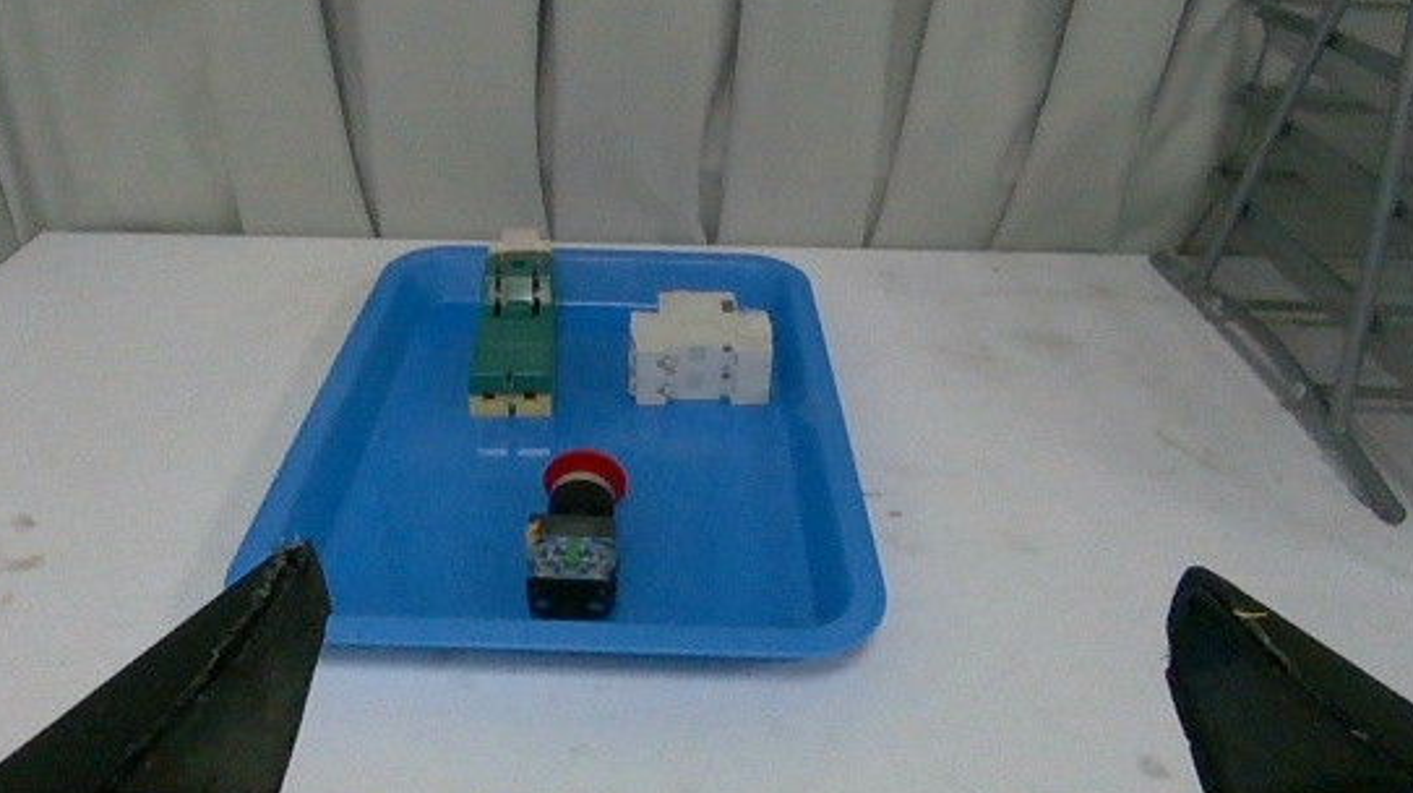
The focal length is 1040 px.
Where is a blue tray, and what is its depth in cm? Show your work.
Location: (749, 559)
Endpoints: (294, 442), (852, 459)
Size in the image = sqrt((852 - 294)**2 + (459 - 442)**2) = 558 px
True size ~ 26.1 cm
Depth = focal length * true size / size in the image = 1040 * 26.1 / 558 = 48.6 cm
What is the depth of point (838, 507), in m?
0.465
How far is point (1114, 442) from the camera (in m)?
0.554
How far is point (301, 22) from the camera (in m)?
0.633
